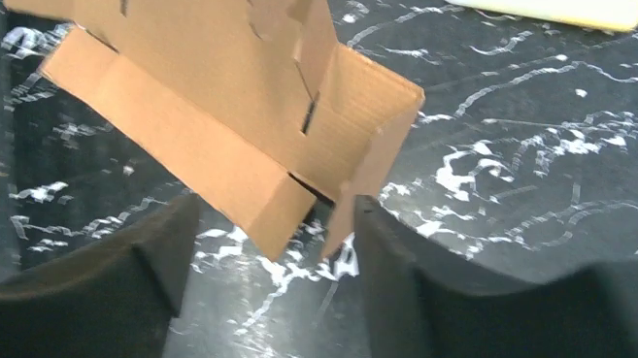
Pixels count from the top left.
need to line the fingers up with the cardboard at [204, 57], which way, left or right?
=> Left.
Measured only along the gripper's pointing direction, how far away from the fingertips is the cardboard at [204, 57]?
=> 14.8 cm.
